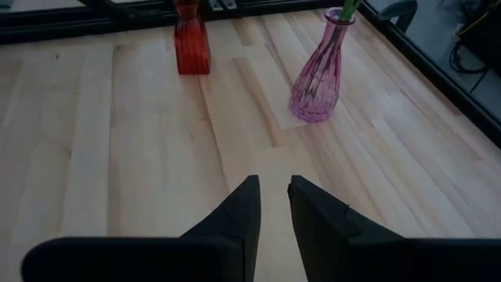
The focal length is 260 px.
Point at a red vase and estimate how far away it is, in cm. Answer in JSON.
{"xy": [190, 32], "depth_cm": 37.3}
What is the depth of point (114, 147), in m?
0.33
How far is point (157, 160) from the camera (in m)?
0.33
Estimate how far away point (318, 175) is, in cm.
32.4
